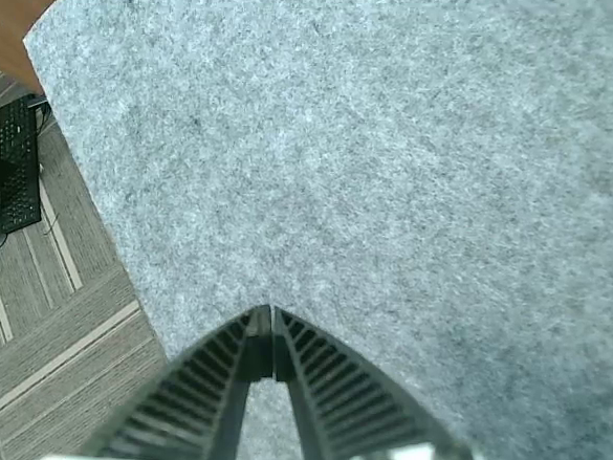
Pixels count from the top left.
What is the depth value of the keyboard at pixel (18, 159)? Approx. 1313 mm.
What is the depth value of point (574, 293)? Approx. 179 mm.
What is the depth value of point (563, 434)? Approx. 169 mm.
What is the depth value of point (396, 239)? Approx. 206 mm.
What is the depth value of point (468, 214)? Approx. 199 mm.
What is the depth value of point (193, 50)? Approx. 271 mm.
